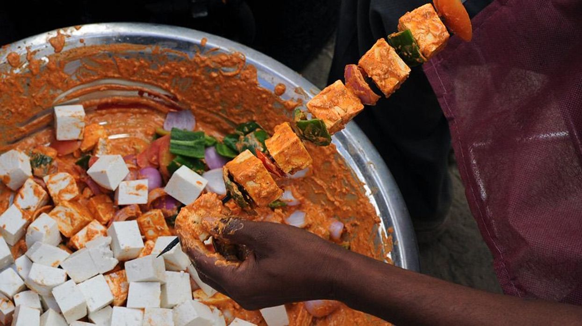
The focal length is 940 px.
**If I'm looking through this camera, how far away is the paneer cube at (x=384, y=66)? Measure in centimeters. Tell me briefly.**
Maybe 84.4 cm.

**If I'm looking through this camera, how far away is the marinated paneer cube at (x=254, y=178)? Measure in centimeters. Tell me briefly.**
Maybe 80.4 cm.

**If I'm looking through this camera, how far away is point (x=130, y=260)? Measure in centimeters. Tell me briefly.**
Maybe 99.9 cm.

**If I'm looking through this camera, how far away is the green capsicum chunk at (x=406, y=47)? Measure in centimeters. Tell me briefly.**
Maybe 85.2 cm.

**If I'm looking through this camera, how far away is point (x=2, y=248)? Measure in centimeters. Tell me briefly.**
Maybe 96.0 cm.

